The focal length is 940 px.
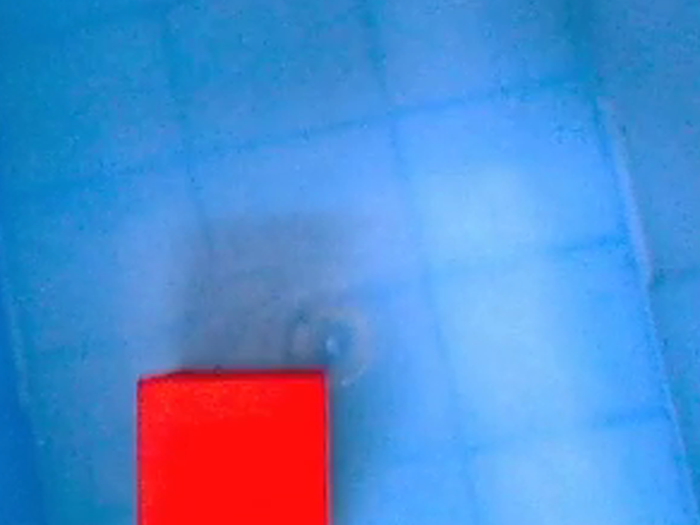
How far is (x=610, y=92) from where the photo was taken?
7.33 inches

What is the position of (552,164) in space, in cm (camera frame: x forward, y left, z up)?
(19.1, -4.0, 2.0)

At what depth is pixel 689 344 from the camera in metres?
0.173

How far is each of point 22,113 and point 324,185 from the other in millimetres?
66

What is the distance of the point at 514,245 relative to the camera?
0.622ft

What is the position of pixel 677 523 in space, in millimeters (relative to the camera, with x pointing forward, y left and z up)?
(184, -62, -50)

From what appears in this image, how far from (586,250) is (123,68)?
102mm

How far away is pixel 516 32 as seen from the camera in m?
0.193

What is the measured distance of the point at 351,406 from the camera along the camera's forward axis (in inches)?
7.37

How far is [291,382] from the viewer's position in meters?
0.156

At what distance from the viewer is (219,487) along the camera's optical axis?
0.153 metres

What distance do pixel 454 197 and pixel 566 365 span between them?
0.130ft

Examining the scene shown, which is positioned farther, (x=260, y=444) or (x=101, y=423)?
(x=101, y=423)

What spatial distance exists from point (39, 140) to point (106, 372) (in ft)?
0.167

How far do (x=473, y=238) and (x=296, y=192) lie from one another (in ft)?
0.120

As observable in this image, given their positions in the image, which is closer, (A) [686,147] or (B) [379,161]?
(A) [686,147]

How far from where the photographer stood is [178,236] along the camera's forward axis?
0.625 ft

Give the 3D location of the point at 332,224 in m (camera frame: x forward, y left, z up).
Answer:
(0.190, 0.004, 0.008)

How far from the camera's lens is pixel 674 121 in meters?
0.159

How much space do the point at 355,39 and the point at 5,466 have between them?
0.357 ft
